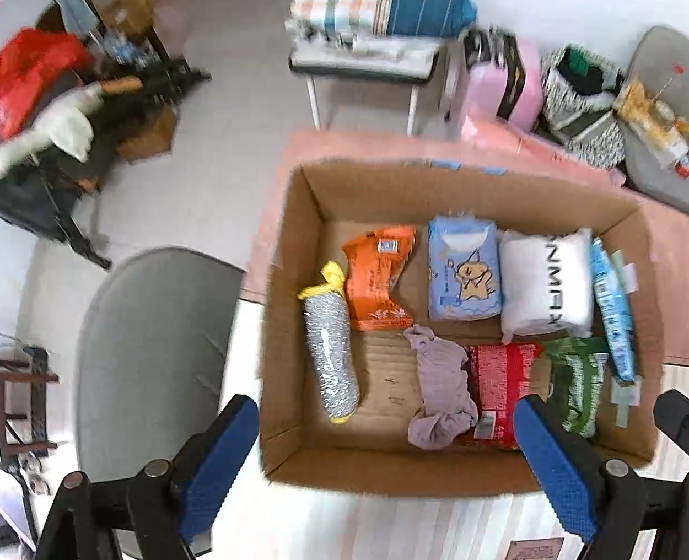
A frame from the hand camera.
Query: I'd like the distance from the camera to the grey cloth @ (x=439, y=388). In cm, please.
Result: approximately 29.5 centimeters
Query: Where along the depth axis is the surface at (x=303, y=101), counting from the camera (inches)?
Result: approximately 56.4 inches
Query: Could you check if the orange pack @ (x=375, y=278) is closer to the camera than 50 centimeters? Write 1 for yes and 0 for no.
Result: 1
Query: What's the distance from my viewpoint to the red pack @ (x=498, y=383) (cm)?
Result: approximately 28.7 centimeters
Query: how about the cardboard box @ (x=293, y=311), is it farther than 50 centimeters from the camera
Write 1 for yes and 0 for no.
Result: 0
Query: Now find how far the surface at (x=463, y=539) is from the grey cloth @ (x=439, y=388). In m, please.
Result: approximately 0.200 meters
